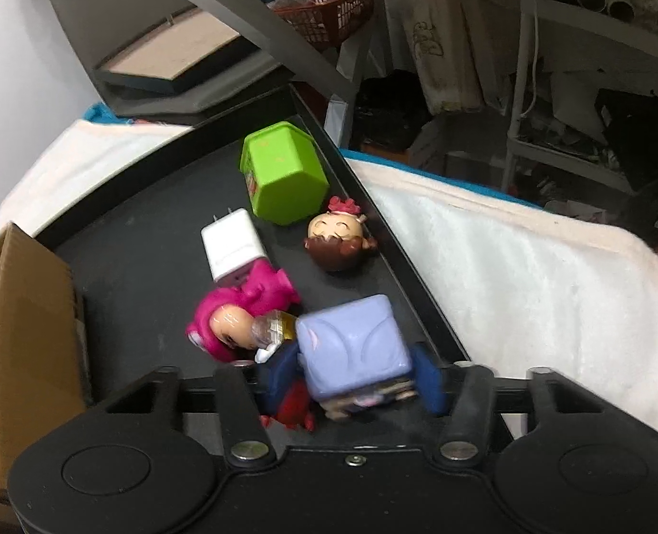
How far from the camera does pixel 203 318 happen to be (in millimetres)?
175

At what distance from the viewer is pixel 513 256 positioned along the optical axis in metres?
0.18

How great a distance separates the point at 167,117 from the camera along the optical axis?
48.3cm

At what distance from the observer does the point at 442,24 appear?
396mm

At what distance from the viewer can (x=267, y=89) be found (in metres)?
0.52

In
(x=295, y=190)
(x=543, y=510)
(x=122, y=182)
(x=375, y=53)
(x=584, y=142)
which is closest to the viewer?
(x=543, y=510)

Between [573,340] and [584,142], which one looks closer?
[573,340]

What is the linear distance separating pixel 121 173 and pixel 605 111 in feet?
2.20

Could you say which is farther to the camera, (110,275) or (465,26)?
(465,26)

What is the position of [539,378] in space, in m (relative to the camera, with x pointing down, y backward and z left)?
(0.030, -0.078, -0.054)

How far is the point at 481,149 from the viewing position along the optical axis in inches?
29.18

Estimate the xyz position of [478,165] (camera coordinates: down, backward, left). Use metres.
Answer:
(-0.245, -0.773, -0.353)

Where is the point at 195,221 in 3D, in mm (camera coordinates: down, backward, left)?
(-35, -260, 103)

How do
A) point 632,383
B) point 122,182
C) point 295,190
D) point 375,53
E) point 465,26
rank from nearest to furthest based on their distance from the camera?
1. point 632,383
2. point 295,190
3. point 122,182
4. point 465,26
5. point 375,53

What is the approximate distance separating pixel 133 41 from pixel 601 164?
0.98 metres

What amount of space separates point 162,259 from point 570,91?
0.65 meters

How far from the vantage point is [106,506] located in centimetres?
3.7

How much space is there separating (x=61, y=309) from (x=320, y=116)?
64.9cm

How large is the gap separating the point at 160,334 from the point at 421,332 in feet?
0.54

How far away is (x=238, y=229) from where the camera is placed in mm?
219

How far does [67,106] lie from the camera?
113.6 cm

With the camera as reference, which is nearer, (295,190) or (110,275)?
(295,190)

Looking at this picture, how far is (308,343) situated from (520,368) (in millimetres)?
101
